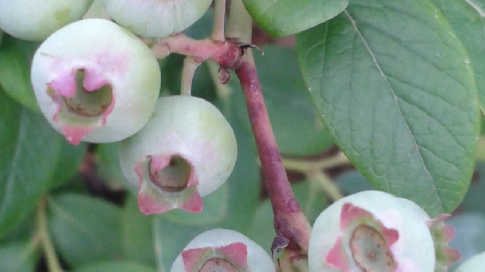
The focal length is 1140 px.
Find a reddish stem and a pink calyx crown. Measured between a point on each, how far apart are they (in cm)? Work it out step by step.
Reddish stem: at (271, 161), depth ≈ 12.1 cm
Pink calyx crown: at (369, 258), depth ≈ 10.8 cm
Difference across the image ≈ 1.3 cm
Depth difference = 12.1 - 10.8 = 1.3 cm
Total distance = √(difference across the image² + depth difference²) = √(1.3² + 1.3²) = 1.8 cm
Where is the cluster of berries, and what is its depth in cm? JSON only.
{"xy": [198, 159], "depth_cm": 11.3}
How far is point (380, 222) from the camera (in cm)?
10.6
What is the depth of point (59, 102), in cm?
10.6
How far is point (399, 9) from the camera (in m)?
0.130
